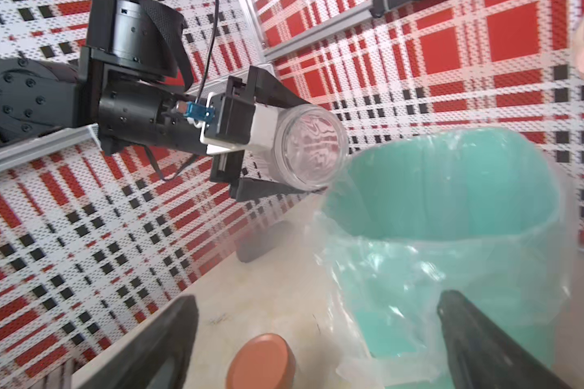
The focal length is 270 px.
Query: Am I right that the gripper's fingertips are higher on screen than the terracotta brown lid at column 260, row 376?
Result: Yes.
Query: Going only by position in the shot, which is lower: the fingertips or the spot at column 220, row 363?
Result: In the shot, the spot at column 220, row 363 appears lower than the fingertips.
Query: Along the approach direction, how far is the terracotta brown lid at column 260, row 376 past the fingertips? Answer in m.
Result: 0.114 m or so.
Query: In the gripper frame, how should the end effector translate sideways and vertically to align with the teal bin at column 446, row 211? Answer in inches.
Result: You'd move 7.3 in right and 5.7 in down.
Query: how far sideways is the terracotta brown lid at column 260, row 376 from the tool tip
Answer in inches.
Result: Around 2.6 in left.
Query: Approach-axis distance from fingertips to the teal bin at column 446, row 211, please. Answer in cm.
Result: About 26.0 cm.
